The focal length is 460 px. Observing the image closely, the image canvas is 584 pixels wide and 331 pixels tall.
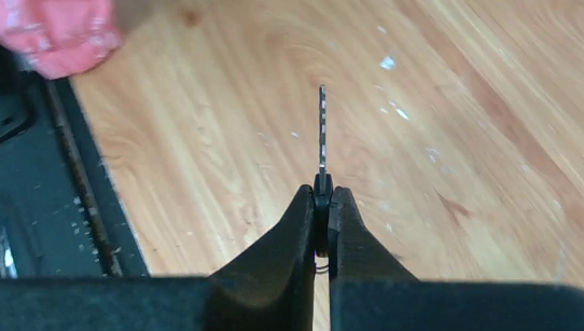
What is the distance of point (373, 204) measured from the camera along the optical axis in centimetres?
31.0

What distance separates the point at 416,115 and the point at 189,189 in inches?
6.85

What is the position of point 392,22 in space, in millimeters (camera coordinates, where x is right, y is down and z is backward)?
(76, -108, -338)

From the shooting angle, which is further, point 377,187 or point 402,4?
point 402,4

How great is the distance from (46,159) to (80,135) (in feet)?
0.102

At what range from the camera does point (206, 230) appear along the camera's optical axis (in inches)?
13.44

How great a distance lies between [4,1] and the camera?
340mm

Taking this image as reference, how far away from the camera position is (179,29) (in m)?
0.394

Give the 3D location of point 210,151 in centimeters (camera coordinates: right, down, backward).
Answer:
(-6.0, -1.1, -35.6)

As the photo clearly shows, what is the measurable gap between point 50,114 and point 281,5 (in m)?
0.216

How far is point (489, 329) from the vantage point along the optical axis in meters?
0.031

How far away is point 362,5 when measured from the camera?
349 mm

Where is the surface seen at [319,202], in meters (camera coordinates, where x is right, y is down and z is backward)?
(0.008, 0.010, -0.126)

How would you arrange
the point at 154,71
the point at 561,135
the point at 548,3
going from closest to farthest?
1. the point at 561,135
2. the point at 548,3
3. the point at 154,71

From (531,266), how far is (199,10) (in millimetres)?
319

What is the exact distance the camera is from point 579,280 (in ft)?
0.856

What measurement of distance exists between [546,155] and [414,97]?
9.6 cm

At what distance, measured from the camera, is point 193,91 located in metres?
0.375

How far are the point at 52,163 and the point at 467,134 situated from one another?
32.4 cm

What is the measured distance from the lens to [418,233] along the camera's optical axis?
0.971 ft

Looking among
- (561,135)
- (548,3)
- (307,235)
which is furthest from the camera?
(548,3)

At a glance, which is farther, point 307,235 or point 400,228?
point 400,228

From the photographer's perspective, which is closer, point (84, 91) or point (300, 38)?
point (300, 38)
